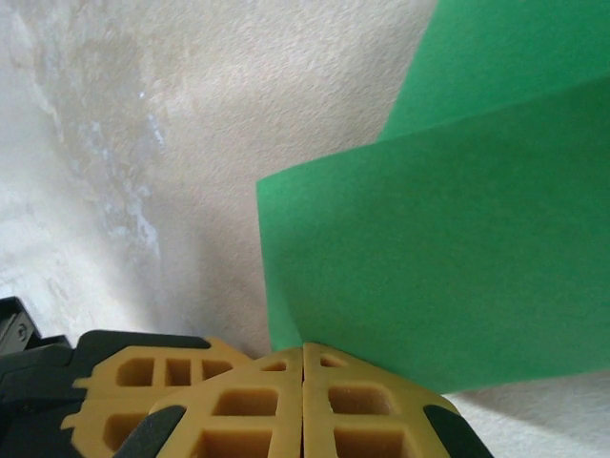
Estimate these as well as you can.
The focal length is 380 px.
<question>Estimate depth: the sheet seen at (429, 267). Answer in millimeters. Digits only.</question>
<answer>62</answer>
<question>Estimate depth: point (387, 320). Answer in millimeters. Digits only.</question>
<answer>71</answer>
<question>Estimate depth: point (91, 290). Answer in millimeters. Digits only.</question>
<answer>208</answer>
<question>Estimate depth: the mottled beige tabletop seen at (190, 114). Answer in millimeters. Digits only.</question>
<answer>106</answer>
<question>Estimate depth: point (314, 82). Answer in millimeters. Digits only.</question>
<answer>79</answer>
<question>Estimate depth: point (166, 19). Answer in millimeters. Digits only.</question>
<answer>98</answer>
